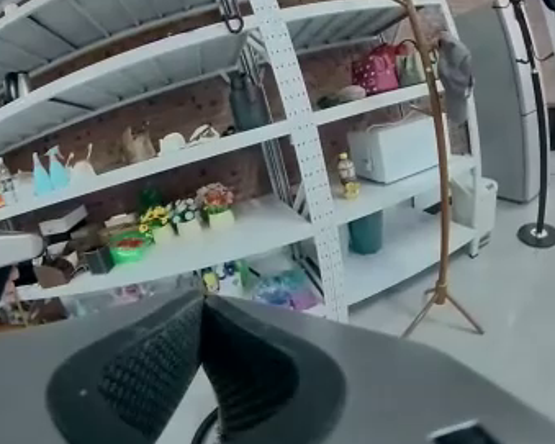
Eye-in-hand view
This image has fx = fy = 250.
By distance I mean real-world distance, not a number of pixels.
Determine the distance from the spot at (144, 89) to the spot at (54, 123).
The Euclidean distance from the spot at (144, 89) to the spot at (54, 123) measures 62.8 cm.
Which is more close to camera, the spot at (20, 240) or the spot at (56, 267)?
Of the spot at (20, 240) and the spot at (56, 267), nearest the camera position is the spot at (20, 240).
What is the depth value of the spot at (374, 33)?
The z-distance from the camera to the spot at (374, 33) is 139.0 cm.
